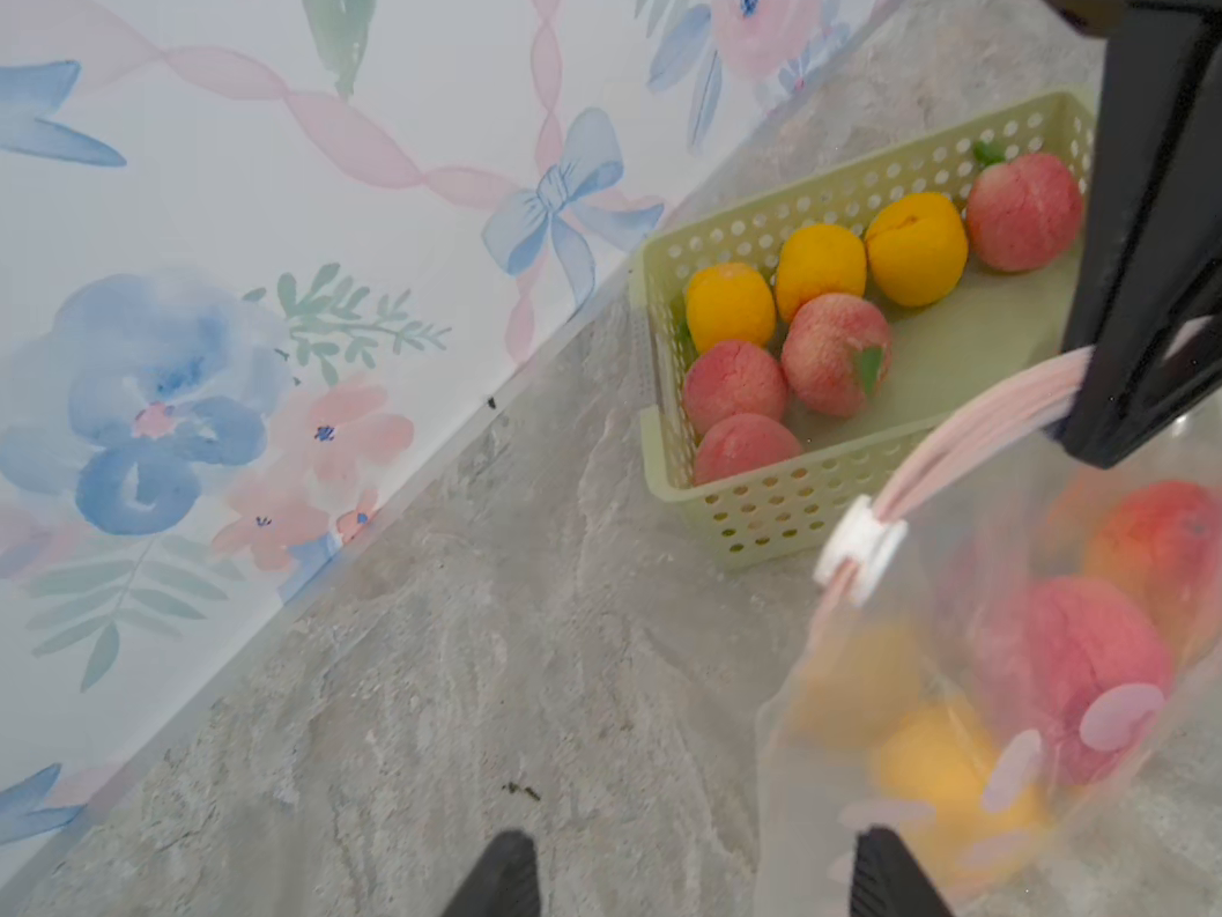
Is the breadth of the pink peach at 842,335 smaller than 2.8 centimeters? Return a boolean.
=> false
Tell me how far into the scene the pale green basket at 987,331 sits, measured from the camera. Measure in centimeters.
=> Depth: 48 centimeters.
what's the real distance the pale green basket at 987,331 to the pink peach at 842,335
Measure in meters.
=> About 0.11 meters.
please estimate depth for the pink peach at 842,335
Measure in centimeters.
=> Looks like 44 centimeters.
